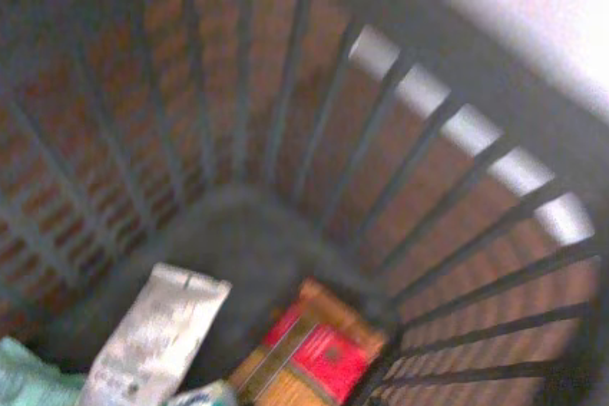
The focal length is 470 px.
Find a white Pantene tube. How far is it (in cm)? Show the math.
Position in the image: (139, 366)
Opposite edges: (92, 368), (158, 405)
Apparent span = sqrt((158 - 92)**2 + (405 - 368)**2) = 76 px
Physical span ~ 5.7 cm
Distance = focal length * physical span / apparent span = 470 * 5.7 / 76 = 35.2 cm
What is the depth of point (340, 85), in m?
0.296
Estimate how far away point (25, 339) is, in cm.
35.9
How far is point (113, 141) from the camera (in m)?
0.297
